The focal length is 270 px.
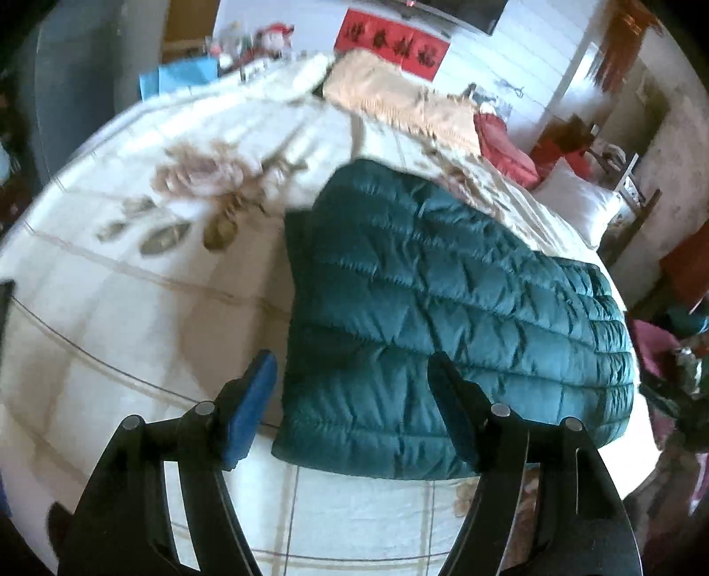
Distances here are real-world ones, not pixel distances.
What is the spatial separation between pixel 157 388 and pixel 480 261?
26.0 cm

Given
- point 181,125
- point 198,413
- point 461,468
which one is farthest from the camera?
point 181,125

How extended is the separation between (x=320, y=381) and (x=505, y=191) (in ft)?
2.42

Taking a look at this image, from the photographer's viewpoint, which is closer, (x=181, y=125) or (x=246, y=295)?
(x=246, y=295)

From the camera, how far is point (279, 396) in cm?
18.5

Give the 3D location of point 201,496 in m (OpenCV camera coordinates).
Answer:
(-0.034, 0.047, 0.041)

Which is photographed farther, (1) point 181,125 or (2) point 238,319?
(1) point 181,125

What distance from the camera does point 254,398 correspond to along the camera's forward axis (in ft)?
0.28

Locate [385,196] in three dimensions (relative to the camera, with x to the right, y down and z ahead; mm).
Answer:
(28, -75, 211)

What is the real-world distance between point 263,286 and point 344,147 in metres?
0.36

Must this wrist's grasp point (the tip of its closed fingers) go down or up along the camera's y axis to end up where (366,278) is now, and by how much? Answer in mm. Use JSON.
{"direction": "up", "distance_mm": 41}

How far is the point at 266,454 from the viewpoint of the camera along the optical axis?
6.12 inches

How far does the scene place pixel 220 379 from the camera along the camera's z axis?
0.18m

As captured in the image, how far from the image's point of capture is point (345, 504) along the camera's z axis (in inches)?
5.77

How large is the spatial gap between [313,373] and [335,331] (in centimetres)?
2.5

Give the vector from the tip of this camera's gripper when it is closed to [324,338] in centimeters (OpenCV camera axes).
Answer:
(-1.3, -0.9, 0.8)

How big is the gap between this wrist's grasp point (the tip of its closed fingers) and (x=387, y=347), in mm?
23

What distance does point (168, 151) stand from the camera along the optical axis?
0.33 m

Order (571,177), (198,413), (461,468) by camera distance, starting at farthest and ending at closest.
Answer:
(571,177), (461,468), (198,413)

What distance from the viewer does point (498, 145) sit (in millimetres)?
904

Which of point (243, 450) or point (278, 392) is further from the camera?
point (278, 392)

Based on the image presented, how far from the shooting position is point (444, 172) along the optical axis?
545 millimetres

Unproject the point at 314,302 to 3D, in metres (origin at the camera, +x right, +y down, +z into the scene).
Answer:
(-0.019, 0.007, 0.147)

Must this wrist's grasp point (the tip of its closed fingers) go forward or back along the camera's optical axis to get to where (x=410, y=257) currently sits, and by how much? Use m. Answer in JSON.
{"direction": "forward", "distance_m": 0.040}

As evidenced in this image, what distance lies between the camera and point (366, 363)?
0.443 feet

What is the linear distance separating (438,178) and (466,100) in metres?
0.90

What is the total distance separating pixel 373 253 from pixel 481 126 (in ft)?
3.94
